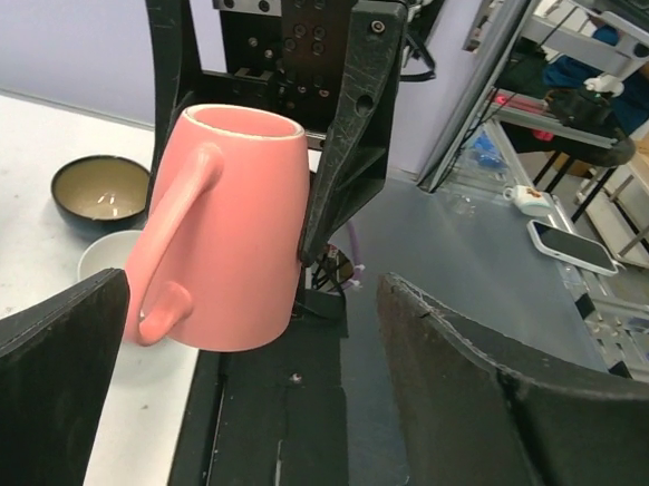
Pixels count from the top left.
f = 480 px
What is the longest measurement of the pink mug? Tell me briefly. 116 mm end to end.
Distance from camera: which is greater, the pink mug or the dark bowl? Tell me briefly. The dark bowl, I'd say.
how far the pink mug seen at x=212, y=265 from the dark bowl seen at x=100, y=184
Tell me briefly. I'd say 463 mm.
